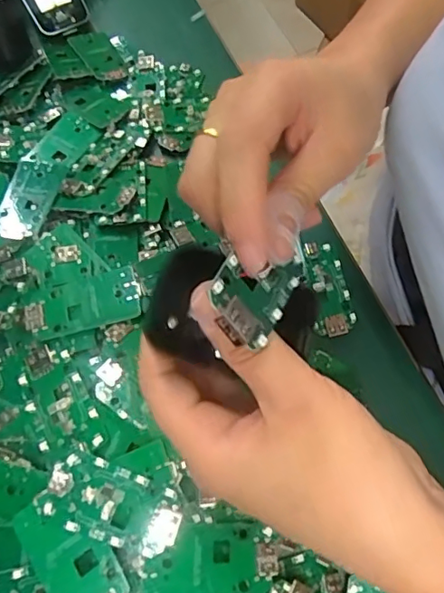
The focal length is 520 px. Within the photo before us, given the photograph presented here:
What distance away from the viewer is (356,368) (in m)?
0.325

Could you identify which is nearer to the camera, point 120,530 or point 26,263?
point 120,530

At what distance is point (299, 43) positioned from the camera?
1.352 m

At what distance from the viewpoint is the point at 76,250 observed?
0.334 meters

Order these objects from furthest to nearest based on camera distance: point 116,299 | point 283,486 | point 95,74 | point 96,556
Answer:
point 95,74 > point 116,299 > point 96,556 > point 283,486

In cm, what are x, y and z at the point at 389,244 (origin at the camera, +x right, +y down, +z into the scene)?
(11.1, -3.5, 33.5)

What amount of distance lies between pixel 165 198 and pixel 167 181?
15mm

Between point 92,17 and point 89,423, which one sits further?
point 92,17

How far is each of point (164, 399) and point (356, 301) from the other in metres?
0.173

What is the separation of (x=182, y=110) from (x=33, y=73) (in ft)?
0.416

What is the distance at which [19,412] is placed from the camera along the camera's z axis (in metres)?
0.312

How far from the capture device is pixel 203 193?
201 mm

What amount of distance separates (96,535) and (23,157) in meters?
0.245

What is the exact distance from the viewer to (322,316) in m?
0.335

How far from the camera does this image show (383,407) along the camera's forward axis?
12.42 inches

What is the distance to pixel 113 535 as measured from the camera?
275 mm

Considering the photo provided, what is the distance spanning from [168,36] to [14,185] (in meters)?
0.196

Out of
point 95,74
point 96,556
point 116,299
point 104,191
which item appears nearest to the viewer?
point 96,556

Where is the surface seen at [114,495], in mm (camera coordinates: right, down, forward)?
(-50, 91, 281)

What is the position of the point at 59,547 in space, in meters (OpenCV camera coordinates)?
(-0.072, 0.110, 0.274)

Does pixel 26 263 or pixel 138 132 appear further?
pixel 138 132

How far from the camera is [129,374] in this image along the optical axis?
30.5 cm

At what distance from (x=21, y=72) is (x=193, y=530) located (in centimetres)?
34.9
